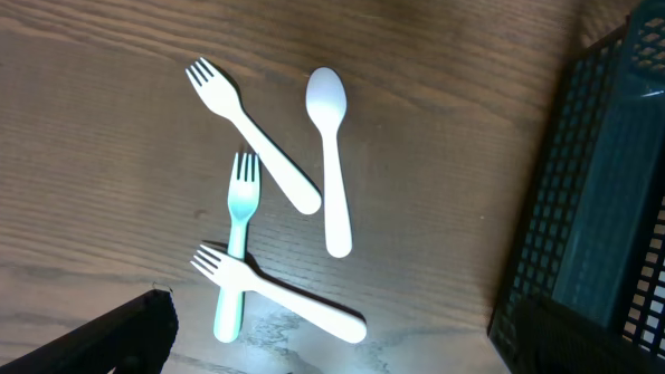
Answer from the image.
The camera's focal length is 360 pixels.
I'm aiming for the white handle at (300, 191): left or right from here?

left

Would the hand remain short of the fork at (222, 269) following a 30 centimeters forward move along its axis? (Y/N)

N

What distance along the pointing axis separates the jaws from the dark basket at (602, 253)?

approx. 18.8 centimeters

How far across, left or right, is the spoon at (325, 87) from the jaws?

left: 1.1 centimeters

If the gripper were to line up with the dark basket at (602, 253), would it shift left or right?

right

How much lateral travel brings the tool tip in line with the fork at (222, 269)?

left: 9.7 centimeters

At what distance from the camera does the spoon at (325, 87) appear?

approx. 30.4 centimeters

In the approach direction, what's the distance between the fingertips and the white handle at (300, 191)?

approx. 20.1 centimeters

